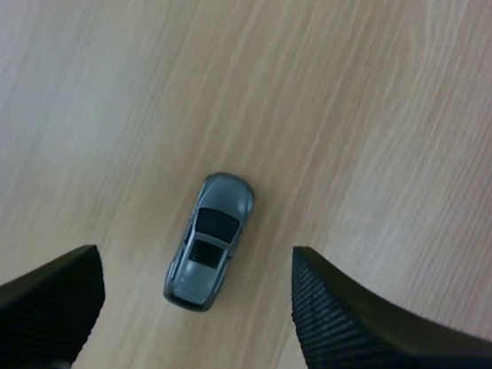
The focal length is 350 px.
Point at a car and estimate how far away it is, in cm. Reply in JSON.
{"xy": [199, 264], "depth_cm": 15.7}
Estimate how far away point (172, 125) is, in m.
0.177
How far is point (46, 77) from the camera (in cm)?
17.8
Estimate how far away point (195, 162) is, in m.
0.178
